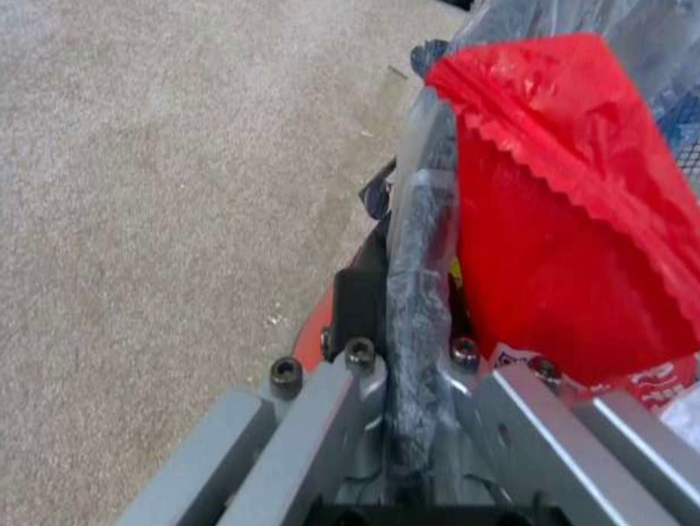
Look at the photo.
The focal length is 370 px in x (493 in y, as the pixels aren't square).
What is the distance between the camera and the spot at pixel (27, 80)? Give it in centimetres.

48 centimetres.

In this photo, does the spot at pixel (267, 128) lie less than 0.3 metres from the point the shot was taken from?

No.

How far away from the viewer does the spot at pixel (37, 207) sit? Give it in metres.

0.42 metres.

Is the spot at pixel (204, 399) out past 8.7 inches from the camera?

Yes.

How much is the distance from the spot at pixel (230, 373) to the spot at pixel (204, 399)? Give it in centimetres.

3 centimetres.

